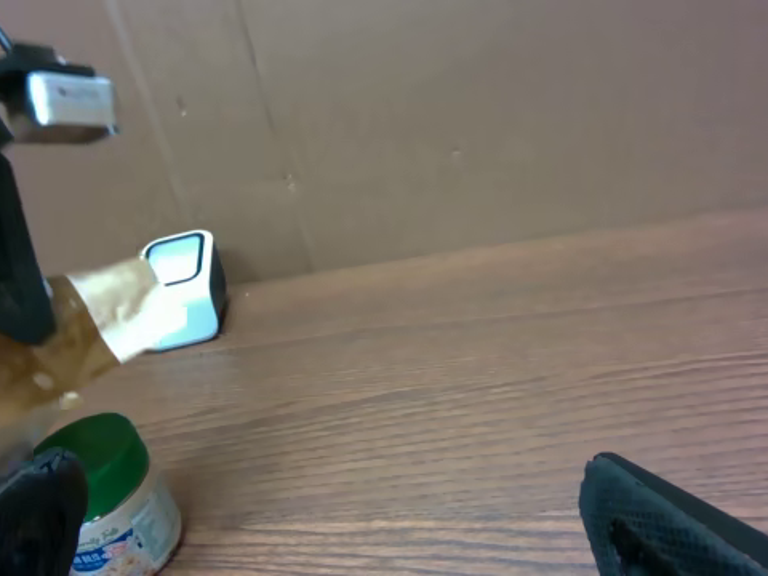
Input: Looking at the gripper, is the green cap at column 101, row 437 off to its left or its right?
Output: left
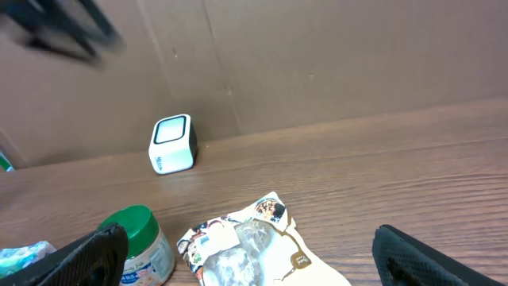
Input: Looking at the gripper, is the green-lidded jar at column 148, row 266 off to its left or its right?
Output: left
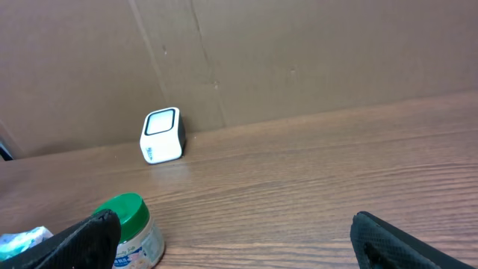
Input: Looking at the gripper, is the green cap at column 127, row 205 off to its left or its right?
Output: left
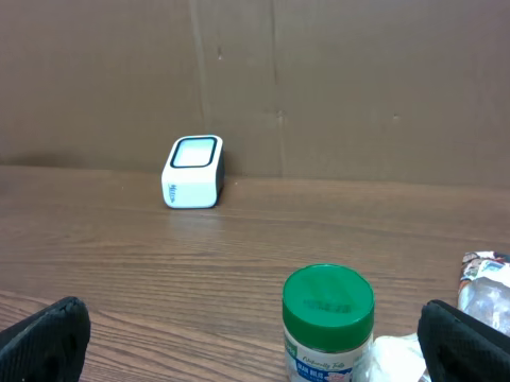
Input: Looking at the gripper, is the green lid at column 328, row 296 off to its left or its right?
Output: right
